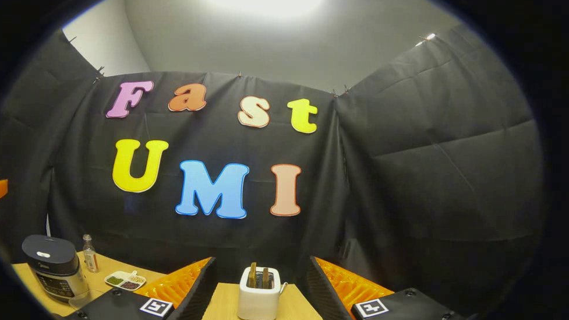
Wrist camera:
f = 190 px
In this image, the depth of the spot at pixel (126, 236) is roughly 59.7 cm.
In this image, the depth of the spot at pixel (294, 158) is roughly 104.7 cm.
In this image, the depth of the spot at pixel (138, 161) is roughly 74.7 cm.
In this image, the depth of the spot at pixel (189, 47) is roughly 201.2 cm.
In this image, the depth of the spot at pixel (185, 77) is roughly 103.2 cm.
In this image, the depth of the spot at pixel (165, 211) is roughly 72.4 cm.
